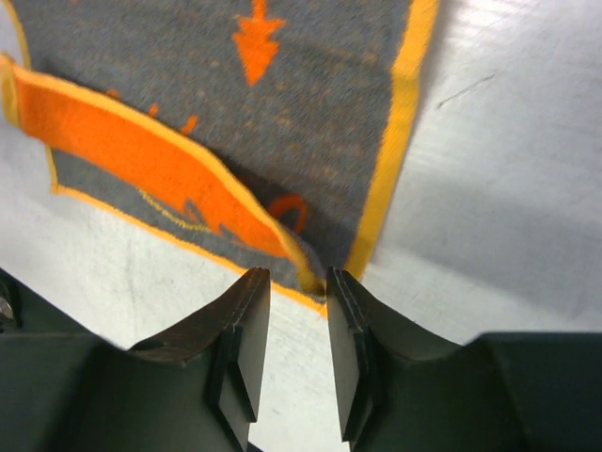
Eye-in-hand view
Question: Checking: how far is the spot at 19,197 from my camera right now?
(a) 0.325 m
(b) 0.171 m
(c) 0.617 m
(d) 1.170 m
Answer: a

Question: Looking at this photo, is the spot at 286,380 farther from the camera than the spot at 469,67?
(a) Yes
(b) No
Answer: a

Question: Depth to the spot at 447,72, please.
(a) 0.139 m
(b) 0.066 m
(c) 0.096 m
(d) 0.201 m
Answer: a

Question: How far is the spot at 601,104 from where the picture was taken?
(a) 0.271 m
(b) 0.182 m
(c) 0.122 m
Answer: c

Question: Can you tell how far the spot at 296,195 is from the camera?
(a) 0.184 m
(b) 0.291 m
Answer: a

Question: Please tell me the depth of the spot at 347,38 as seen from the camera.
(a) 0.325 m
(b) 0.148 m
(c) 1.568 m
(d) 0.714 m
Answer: b

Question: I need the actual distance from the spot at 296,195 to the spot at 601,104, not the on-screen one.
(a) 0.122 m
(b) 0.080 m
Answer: a

